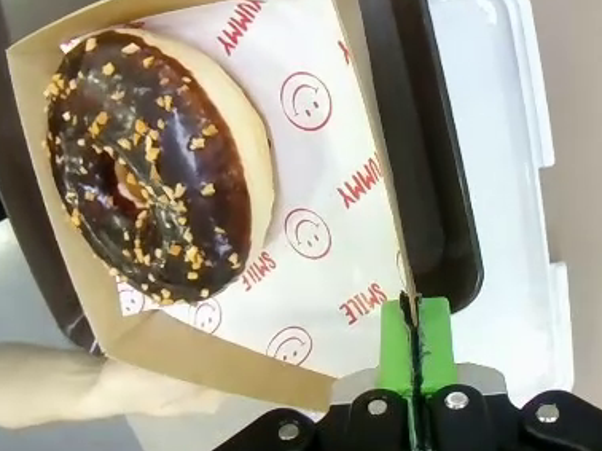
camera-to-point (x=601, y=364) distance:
56.2 cm
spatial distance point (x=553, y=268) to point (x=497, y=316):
8.1 cm
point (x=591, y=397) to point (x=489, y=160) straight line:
31.8 cm
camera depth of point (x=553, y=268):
50.4 cm
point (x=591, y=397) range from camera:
58.2 cm
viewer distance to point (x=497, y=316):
55.4 cm
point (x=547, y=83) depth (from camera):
46.0 cm
